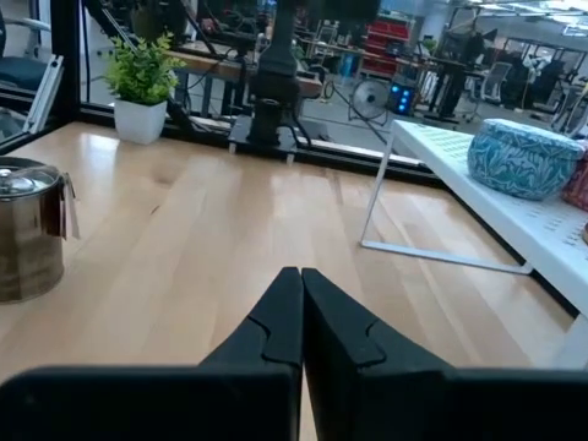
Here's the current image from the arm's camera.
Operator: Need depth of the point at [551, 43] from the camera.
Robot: 370.0 centimetres
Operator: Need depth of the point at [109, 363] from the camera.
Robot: 25.8 centimetres
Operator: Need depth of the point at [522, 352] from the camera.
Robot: 37.5 centimetres
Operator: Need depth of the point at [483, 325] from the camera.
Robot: 39.9 centimetres
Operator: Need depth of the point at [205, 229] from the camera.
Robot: 44.4 centimetres
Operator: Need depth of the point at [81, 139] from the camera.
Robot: 61.2 centimetres
